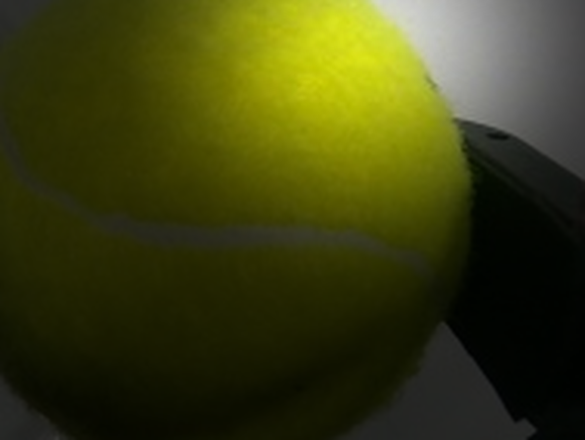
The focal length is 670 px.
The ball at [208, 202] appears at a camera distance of six centimetres.
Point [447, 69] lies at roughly twenty-four centimetres from the camera.
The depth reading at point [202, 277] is six centimetres.
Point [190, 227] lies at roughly six centimetres from the camera.
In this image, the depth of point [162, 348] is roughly six centimetres.
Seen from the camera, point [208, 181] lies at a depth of six centimetres.
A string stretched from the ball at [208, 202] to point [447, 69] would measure nineteen centimetres.
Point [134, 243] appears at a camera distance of six centimetres.
